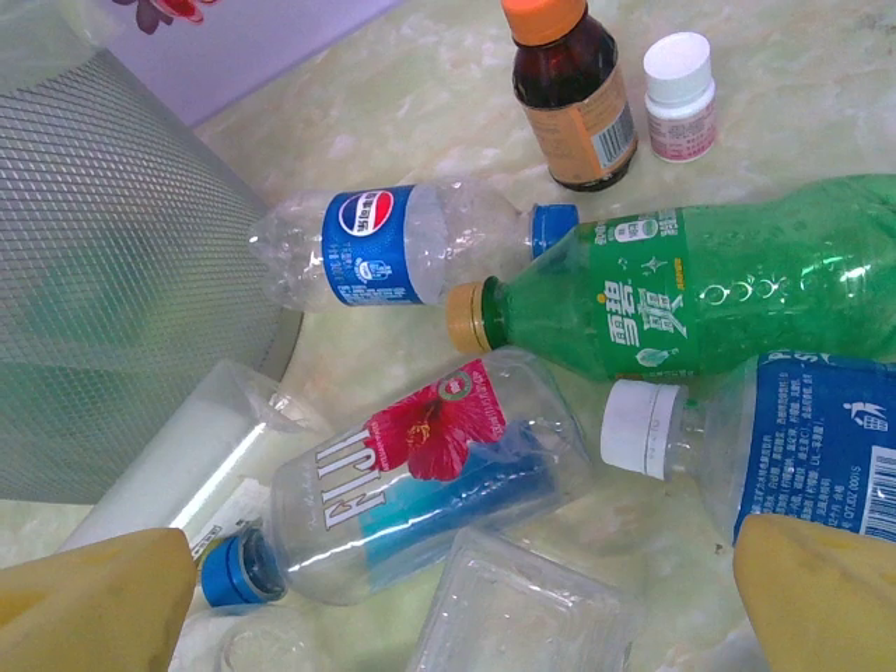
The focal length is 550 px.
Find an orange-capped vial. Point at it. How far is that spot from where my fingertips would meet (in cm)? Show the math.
Where the fingertips would meet: at (462, 550), depth ≈ 9.3 cm
Orange-capped vial: at (567, 77), depth ≈ 21.2 cm
Ahead = object depth − fingertip depth = 21.2 − 9.3 = 11.9 cm
Right of the fingertips ≈ 4.3 cm
Down from the fingertips ≈ -13.8 cm
Distance = √(ahead² + right² + down²) = √(11.9² + 4.3² + (-13.8)²) = 18.7 cm
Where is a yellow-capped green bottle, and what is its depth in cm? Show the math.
Location: (686, 290)
Edges: (668, 210), (682, 374)
Apparent size = √((682 − 668)² + (374 − 210)²) = 165 px
Physical size ≈ 5.5 cm
Distance from the camera = focal length × physical size ÷ apparent size = 550 × 5.5 ÷ 165 = 18.3 cm
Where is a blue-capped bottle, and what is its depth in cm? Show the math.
Location: (394, 244)
Edges: (410, 185), (420, 302)
Apparent size = √((420 − 410)² + (302 − 185)²) = 117 px
Physical size ≈ 5.3 cm
Distance from the camera = focal length × physical size ÷ apparent size = 550 × 5.3 ÷ 117 = 24.9 cm
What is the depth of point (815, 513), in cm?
13.3
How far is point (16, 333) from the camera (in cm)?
19.1
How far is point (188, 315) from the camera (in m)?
0.24
